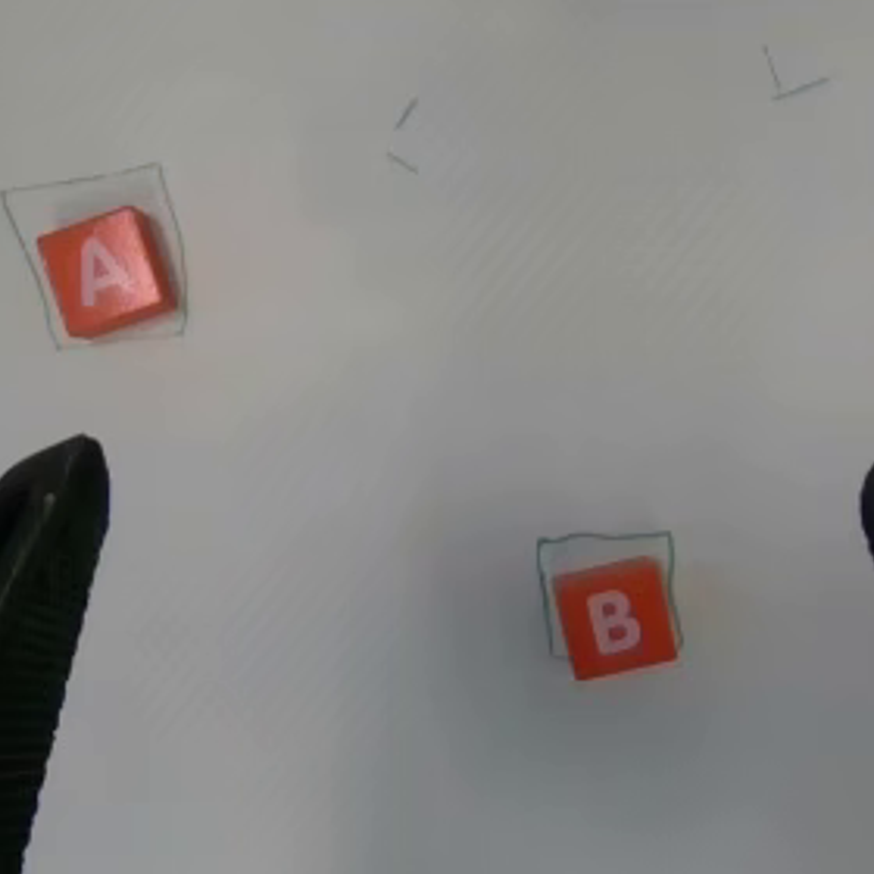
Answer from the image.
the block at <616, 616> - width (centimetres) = 3.1
